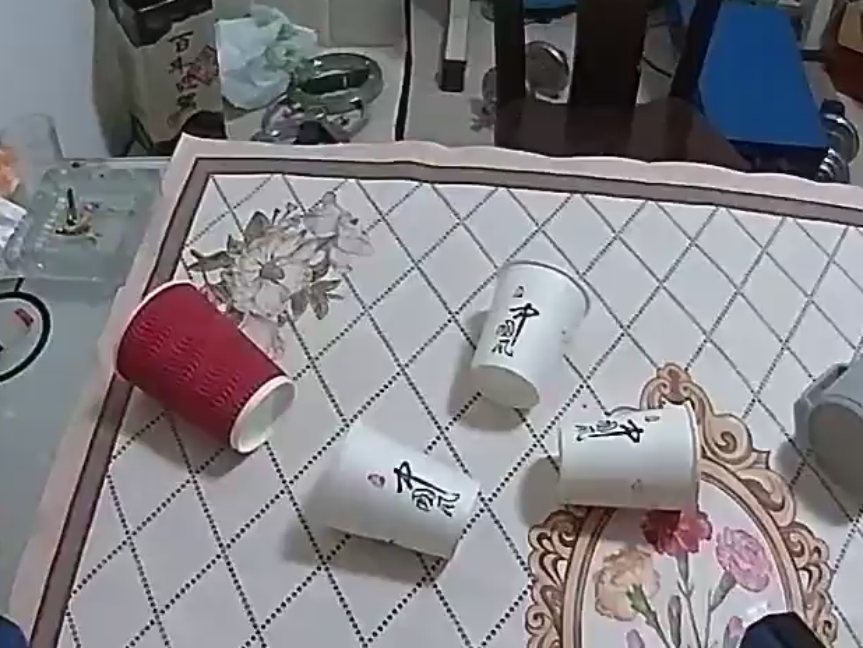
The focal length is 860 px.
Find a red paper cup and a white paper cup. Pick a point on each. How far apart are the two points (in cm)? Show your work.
Red paper cup: pixel (180, 349), depth ~ 56.9 cm
White paper cup: pixel (383, 489), depth ~ 51.5 cm
Gap across the image ~ 16.1 cm
Depth gap = 56.9 - 51.5 = 5.4 cm
Straight-line distance = sqrt(gap across the image**2 + depth gap**2) = sqrt(16.1**2 + 5.4**2) = 17.0 cm
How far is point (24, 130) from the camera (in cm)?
75.7
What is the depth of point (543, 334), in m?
0.585
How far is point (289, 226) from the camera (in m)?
0.738
